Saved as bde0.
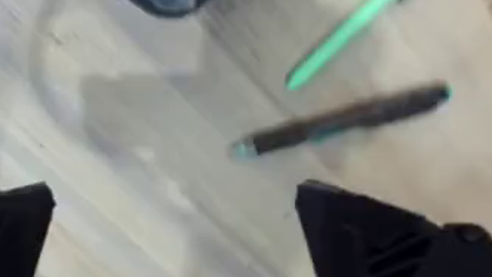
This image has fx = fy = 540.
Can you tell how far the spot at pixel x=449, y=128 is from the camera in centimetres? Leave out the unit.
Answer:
38.5
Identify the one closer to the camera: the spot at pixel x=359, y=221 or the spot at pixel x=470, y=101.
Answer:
spot at pixel x=359, y=221
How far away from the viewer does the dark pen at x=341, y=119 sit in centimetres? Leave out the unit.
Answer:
37.0
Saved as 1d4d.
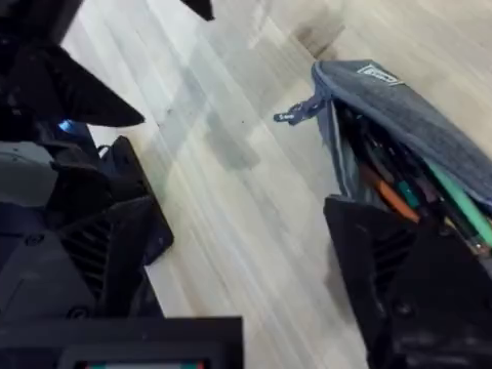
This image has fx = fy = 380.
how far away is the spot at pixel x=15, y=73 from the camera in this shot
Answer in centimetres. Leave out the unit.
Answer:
28.1
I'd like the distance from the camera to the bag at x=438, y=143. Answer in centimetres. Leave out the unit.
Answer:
26.4
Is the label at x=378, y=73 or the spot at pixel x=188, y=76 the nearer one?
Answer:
label at x=378, y=73
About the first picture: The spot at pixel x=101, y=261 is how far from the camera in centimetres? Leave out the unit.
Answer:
40.3
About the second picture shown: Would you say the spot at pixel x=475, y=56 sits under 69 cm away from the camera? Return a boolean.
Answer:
true
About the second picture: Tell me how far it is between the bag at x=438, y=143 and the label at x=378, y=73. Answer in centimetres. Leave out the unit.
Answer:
10.6
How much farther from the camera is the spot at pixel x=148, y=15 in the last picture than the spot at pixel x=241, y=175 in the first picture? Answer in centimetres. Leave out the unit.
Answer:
21.1
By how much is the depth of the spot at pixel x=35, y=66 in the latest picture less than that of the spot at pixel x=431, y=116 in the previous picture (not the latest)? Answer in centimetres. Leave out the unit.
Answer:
10.5
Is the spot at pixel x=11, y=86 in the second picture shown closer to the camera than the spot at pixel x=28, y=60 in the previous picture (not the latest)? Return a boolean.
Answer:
true
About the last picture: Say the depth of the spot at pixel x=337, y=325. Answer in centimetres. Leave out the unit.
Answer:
37.6
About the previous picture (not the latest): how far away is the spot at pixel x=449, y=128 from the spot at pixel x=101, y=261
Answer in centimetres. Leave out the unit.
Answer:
26.5
